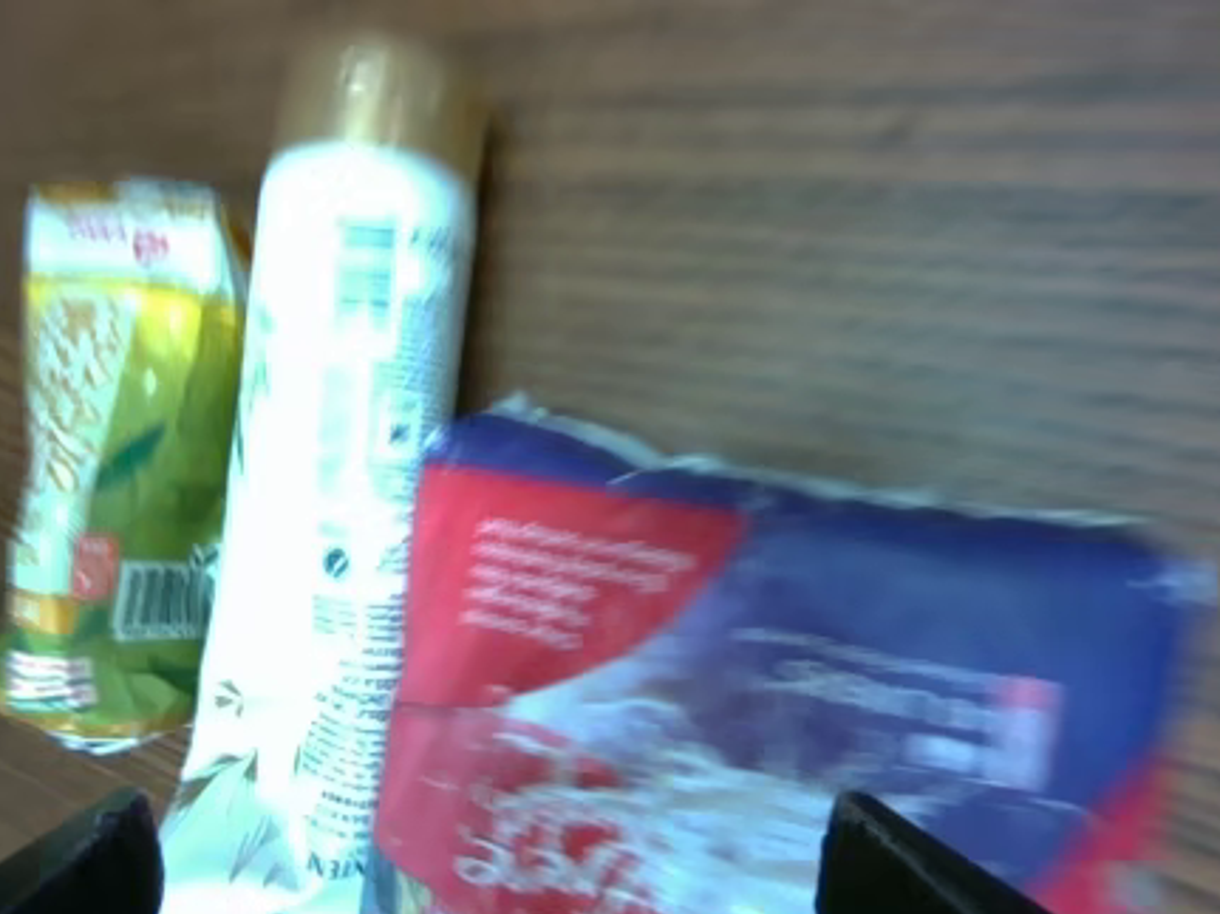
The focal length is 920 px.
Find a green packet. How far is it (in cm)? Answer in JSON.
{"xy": [125, 485], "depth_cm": 20.9}
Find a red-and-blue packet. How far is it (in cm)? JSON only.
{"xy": [777, 720], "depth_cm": 14.5}
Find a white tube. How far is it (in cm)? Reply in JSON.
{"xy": [318, 539], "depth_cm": 19.1}
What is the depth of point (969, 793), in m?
0.14
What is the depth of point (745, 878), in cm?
14.6
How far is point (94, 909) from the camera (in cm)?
8.0
